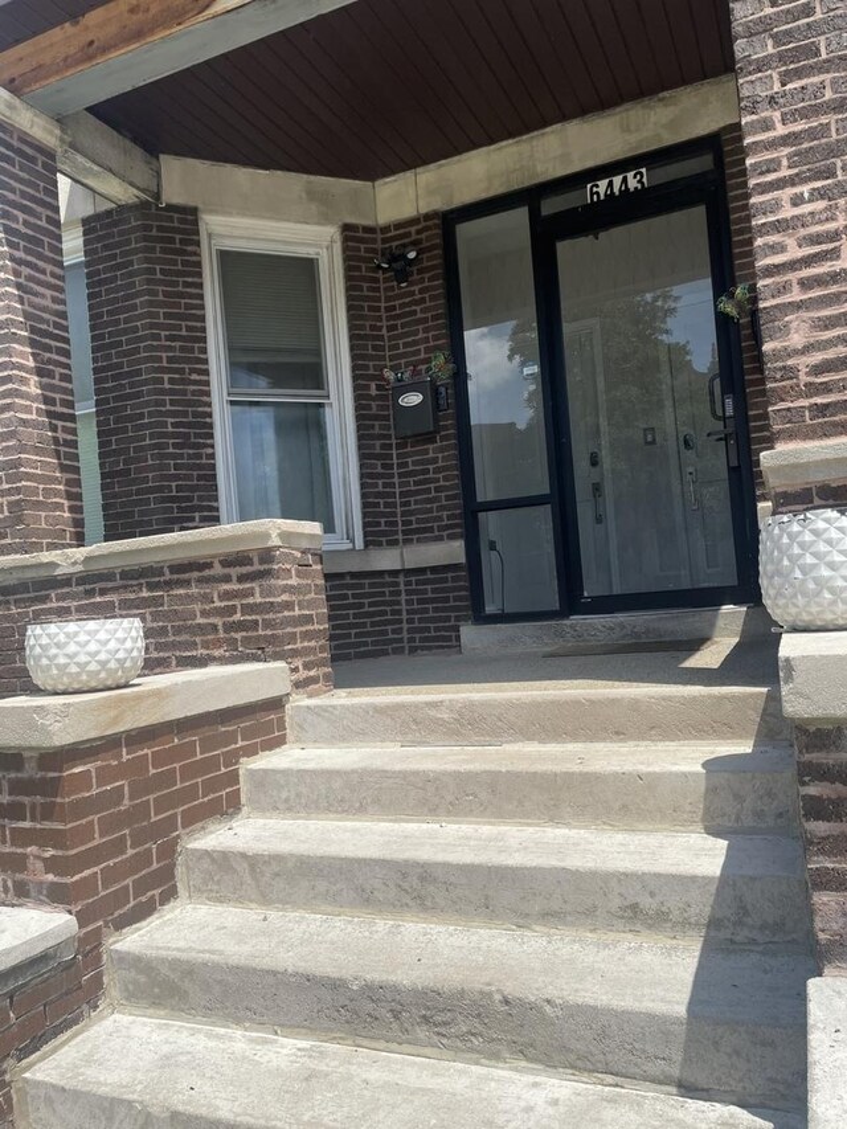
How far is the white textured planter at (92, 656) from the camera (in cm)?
312.1
